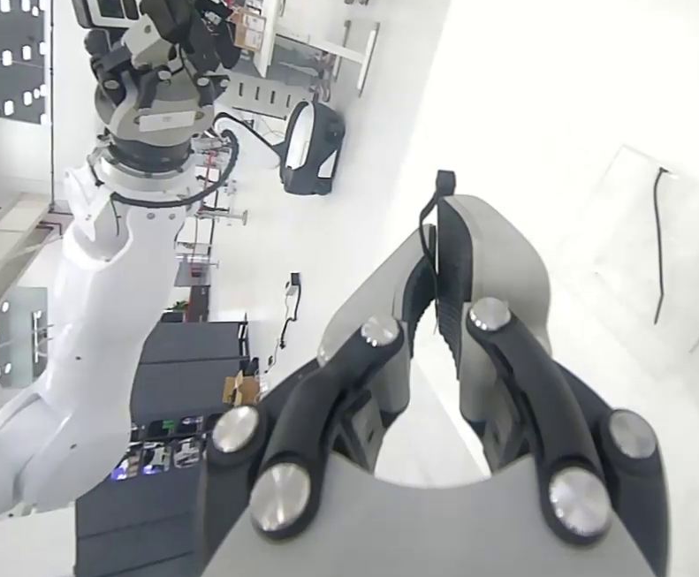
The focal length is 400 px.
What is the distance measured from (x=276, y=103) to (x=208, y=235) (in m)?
3.506

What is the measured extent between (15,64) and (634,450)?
24.751ft

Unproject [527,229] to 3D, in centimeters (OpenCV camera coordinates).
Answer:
(15.1, -5.0, 30.8)

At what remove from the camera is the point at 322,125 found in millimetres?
2724

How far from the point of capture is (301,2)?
4010 mm

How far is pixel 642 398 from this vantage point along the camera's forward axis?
0.716ft

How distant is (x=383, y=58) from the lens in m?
2.244

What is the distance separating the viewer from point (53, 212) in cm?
627.7

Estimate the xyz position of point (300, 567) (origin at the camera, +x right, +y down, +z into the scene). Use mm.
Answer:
(-5, 35, 62)

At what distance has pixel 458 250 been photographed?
0.105 metres

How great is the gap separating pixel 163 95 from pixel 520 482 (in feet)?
1.145

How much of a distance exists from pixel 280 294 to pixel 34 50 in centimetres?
473.2

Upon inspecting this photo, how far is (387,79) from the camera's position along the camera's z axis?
7.173 feet

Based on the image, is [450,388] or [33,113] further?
[33,113]

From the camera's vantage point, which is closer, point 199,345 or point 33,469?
point 33,469

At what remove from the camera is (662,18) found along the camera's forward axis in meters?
0.192

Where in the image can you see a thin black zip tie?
(439,191)

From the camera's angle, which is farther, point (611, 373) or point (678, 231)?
point (611, 373)
